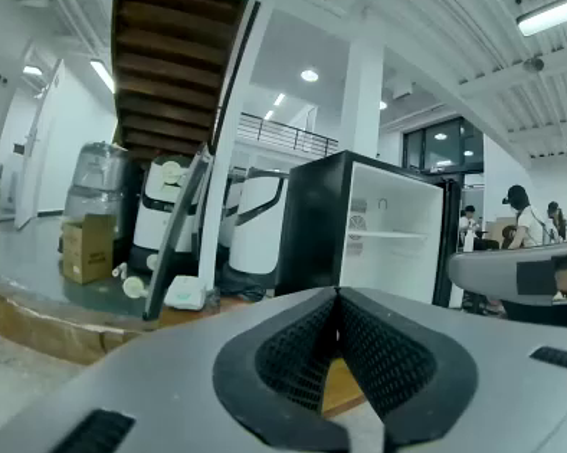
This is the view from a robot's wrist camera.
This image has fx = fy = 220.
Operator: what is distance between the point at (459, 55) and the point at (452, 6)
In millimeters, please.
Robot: About 995 millimeters.
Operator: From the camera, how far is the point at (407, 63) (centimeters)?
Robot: It's roughly 210.7 centimeters from the lens.
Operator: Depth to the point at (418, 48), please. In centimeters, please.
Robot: 203.9 centimeters, roughly.
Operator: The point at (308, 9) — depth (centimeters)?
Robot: Its depth is about 161.9 centimeters.
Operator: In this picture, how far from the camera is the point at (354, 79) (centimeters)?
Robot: 187.5 centimeters, roughly.
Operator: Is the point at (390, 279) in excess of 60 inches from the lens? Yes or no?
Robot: no
